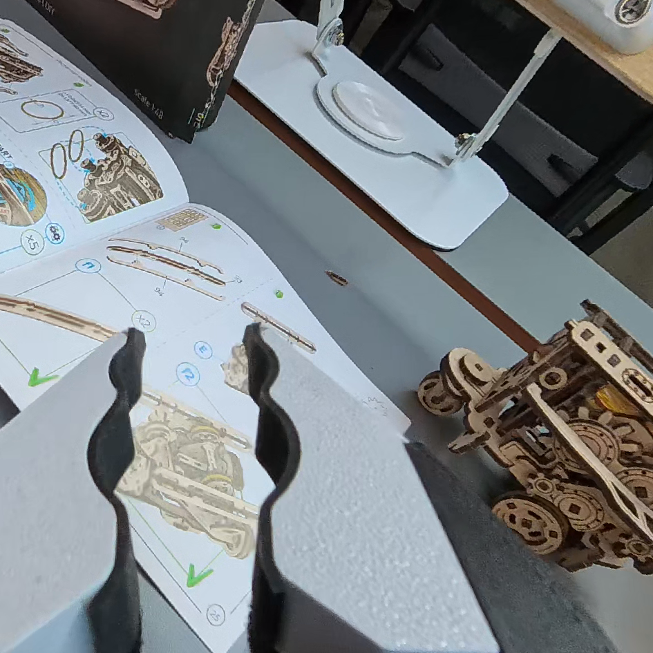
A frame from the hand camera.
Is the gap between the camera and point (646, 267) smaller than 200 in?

yes

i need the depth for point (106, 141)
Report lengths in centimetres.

24.6 cm

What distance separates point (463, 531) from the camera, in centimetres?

8.2 cm

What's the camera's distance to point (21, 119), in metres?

0.226 m

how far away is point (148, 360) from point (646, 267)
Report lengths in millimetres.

3172 mm

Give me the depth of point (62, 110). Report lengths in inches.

9.6 in

